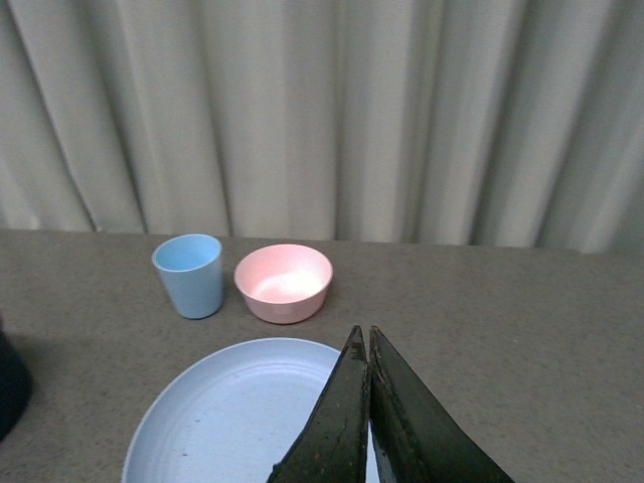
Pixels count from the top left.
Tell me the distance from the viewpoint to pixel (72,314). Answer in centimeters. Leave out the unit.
51
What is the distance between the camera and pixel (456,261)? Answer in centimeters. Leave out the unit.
60
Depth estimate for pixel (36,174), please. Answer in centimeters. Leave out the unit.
61
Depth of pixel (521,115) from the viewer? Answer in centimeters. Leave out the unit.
56
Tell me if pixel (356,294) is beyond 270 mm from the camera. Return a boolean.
true
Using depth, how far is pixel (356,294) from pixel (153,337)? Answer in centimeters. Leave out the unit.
26
